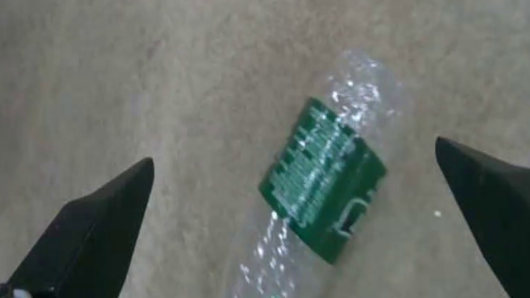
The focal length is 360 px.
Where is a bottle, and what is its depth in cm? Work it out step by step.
Location: (319, 186)
Endpoints: (254, 203), (340, 251)
Size in pixels = √((340 - 254)² + (251 - 203)²) = 98 px
Physical size ≈ 5.6 cm
Distance from the camera = focal length · physical size / size in pixels = 360 · 5.6 / 98 = 20.6 cm
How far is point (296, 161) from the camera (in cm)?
20.2
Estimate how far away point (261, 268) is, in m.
0.208
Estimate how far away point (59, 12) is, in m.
0.365
